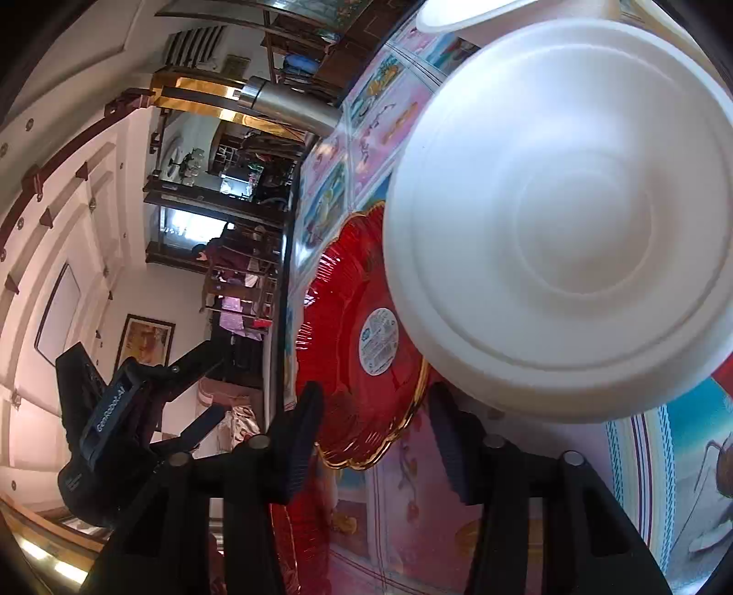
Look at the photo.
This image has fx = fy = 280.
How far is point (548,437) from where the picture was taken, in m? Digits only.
0.075

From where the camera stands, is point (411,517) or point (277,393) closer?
point (411,517)

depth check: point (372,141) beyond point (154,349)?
nope

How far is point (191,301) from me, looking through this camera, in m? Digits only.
4.307

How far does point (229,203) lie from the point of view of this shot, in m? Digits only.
3.638

